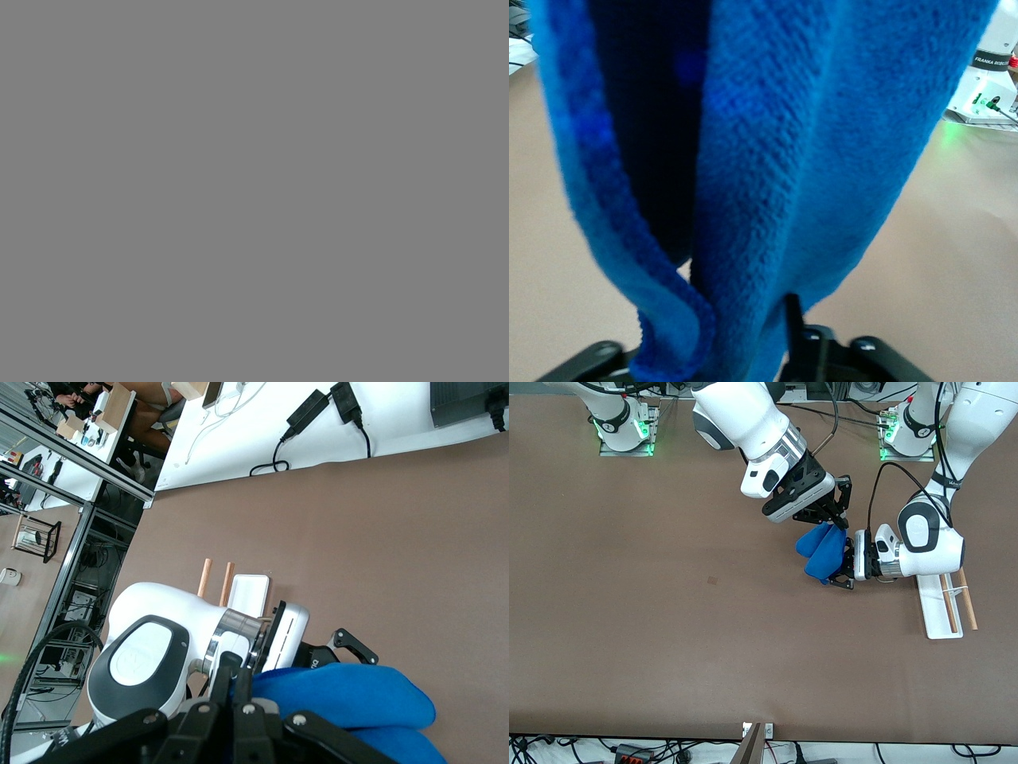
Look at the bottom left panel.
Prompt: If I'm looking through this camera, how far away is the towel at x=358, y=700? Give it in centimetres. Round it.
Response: 16 centimeters

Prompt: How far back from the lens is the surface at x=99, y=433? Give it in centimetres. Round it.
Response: 213 centimeters

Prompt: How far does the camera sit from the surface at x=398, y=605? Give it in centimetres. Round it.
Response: 54 centimeters

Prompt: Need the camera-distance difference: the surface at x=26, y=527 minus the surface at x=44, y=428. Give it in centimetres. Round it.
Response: 100 centimeters

